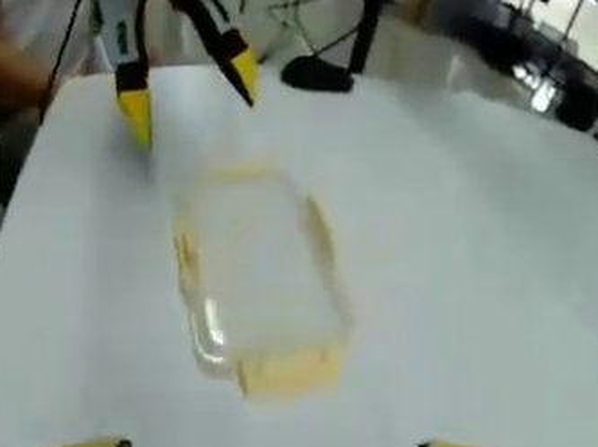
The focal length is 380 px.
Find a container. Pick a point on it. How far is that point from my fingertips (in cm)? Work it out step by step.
Where the fingertips would meet: pixel (297, 434), depth ≈ 12.8 cm
Container: pixel (254, 279), depth ≈ 26.6 cm
Ahead = object depth − fingertip depth = 26.6 − 12.8 = 13.8 cm
Right of the fingertips ≈ -2.0 cm
Down from the fingertips ≈ -5.5 cm
Straight-line distance = √(ahead² + right² + down²) = √(13.8² + (-2.0)² + (-5.5)²) = 15.0 cm
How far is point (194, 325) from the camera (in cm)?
24.0
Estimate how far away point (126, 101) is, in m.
0.243
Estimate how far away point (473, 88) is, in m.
2.571
